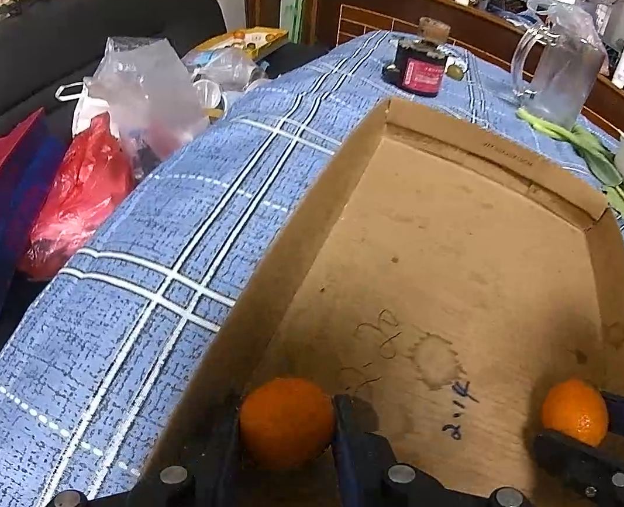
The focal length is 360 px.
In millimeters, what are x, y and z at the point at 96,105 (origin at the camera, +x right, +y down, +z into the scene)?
(-404, -306, 567)

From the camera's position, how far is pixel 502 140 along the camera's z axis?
0.239 metres

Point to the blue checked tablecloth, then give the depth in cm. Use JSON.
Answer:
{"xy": [150, 269], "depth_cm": 15.7}

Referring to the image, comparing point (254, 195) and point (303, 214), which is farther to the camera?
point (254, 195)

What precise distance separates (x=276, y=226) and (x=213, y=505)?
0.150 metres

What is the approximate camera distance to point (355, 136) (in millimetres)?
208

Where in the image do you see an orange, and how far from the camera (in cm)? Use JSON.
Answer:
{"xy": [287, 421], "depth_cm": 9.3}

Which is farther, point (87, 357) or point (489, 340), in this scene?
point (489, 340)

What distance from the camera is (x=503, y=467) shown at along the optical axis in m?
0.119

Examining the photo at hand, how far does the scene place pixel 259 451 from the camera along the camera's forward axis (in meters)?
0.091

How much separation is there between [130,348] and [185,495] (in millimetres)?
85

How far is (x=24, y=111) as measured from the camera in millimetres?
596

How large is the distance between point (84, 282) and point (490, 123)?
1.303ft

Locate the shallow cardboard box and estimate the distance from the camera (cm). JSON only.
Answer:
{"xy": [454, 245], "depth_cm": 20.2}

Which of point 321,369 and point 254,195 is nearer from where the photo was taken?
point 321,369

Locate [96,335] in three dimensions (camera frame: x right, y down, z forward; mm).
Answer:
(-92, 32, 131)

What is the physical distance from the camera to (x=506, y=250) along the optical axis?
0.208 metres

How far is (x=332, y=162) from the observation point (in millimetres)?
182

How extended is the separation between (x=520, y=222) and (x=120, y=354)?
261 millimetres

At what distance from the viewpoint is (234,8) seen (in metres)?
1.170
